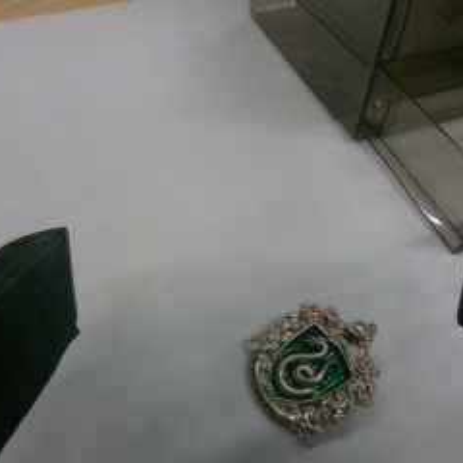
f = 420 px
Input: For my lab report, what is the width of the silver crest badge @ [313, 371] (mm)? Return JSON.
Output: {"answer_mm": 39}
